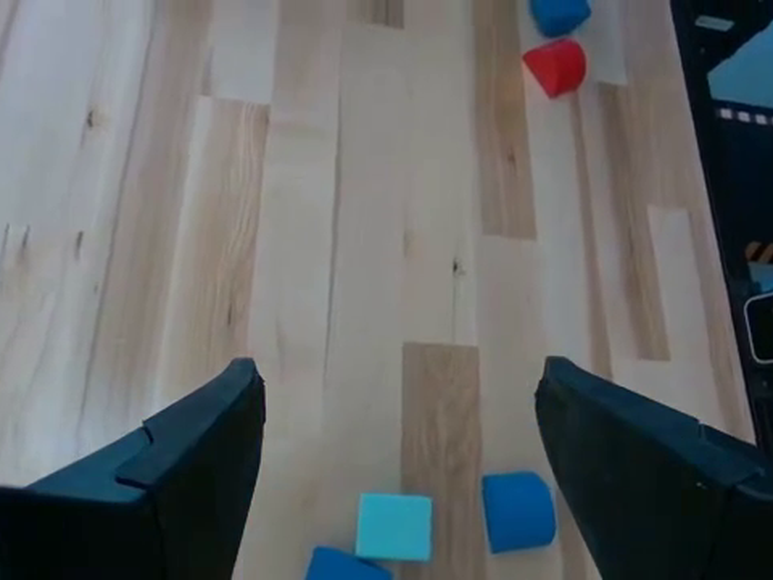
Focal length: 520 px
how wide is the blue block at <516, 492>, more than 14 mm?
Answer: Yes
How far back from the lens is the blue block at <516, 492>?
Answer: 272 mm
